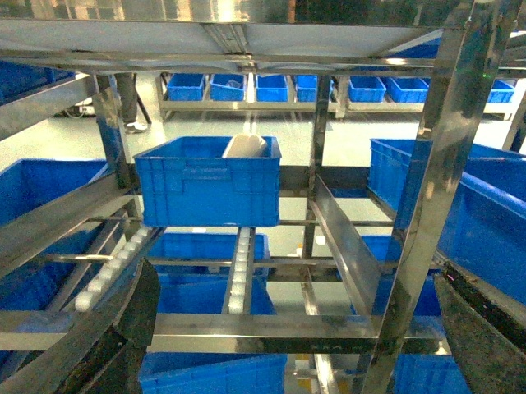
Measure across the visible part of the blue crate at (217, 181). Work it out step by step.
Real span ≈ 30.3 cm
Edges: (140, 181), (279, 181)
Apparent span = 279 - 140 = 139 px
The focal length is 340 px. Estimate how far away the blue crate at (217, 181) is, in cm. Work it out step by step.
Depth = focal length · real span / apparent span = 340 · 30.3 / 139 = 74.1 cm
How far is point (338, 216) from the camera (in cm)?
75.0
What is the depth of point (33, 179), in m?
1.174
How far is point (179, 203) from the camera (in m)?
0.745
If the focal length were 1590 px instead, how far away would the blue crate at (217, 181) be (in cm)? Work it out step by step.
Depth = focal length · real span / apparent span = 1590 · 30.3 / 139 = 346.6 cm
